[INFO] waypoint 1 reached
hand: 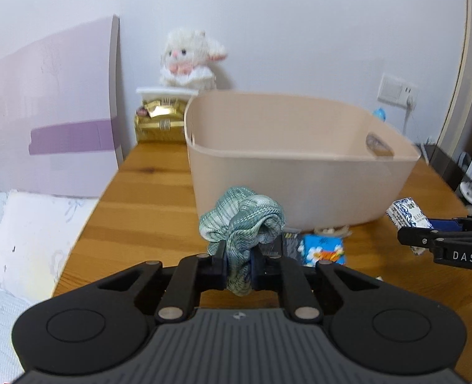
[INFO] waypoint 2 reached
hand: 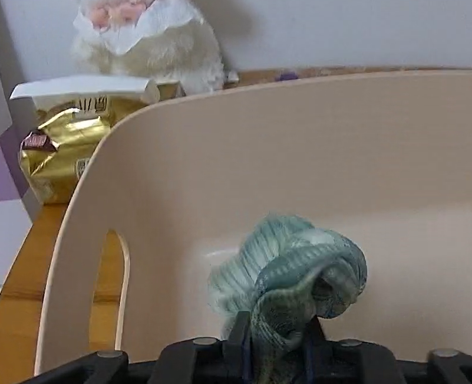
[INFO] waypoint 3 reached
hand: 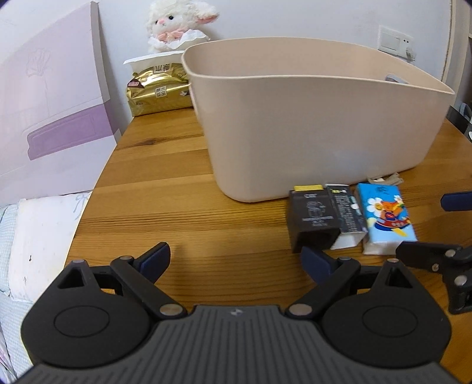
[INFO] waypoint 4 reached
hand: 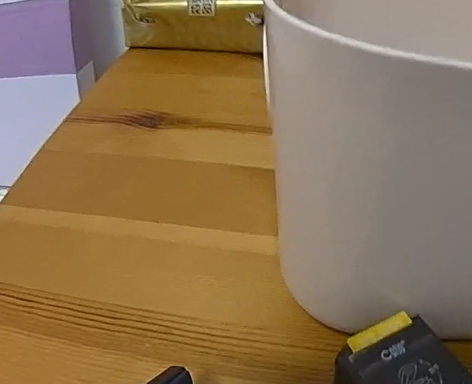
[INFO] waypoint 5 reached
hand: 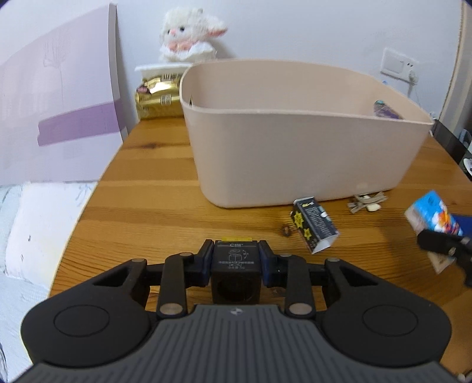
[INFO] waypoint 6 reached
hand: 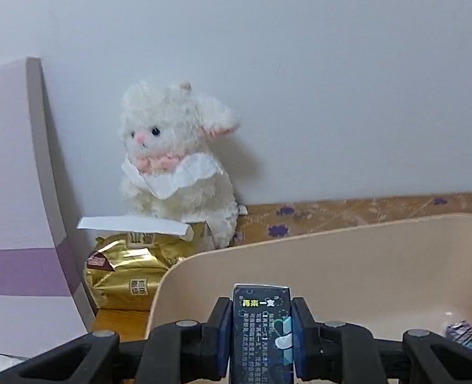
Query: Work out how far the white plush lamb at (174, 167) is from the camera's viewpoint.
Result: Depth: 47.4 cm.
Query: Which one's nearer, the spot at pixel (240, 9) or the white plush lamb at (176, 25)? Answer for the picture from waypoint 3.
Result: I'd say the white plush lamb at (176, 25).
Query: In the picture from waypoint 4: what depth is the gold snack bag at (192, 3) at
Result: Approximately 35.9 cm.
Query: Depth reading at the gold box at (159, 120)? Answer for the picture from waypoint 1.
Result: Somewhere near 43.1 cm.
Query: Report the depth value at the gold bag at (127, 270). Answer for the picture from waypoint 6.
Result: Its depth is about 41.7 cm.
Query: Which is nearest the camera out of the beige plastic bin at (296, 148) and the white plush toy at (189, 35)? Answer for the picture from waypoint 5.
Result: the beige plastic bin
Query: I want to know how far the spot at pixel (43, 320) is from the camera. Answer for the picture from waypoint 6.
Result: 62.0 cm.
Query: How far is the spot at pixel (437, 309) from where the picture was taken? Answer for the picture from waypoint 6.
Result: Maybe 34.5 cm.
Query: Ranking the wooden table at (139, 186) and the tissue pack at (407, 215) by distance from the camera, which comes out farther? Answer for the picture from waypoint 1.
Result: It's the wooden table.
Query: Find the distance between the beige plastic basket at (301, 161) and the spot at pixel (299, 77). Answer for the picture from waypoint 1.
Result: That's roughly 51.2 cm.
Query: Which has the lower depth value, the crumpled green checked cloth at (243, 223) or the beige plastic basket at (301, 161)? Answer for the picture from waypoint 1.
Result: Closer: the crumpled green checked cloth
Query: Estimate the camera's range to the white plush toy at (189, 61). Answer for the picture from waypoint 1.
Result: It's 46.3 cm away.
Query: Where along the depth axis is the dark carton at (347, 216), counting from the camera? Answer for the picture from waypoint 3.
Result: Maybe 16.0 cm.
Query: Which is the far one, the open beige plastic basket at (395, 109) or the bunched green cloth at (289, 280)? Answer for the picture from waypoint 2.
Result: The farther one is the open beige plastic basket.
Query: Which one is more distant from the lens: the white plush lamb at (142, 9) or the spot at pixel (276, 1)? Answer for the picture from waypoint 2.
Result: It would be the spot at pixel (276, 1).
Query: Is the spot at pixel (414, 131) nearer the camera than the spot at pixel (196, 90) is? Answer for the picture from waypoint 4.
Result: Yes
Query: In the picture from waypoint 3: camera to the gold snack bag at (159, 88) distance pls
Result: Around 33.8 cm.
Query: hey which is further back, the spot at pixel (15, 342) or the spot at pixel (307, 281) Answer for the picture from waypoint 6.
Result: The spot at pixel (15, 342), it's more distant.
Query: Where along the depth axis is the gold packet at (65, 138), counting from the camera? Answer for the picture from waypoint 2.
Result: Maybe 36.0 cm.
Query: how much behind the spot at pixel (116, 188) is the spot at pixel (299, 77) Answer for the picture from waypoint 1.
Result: 25.4 cm behind.
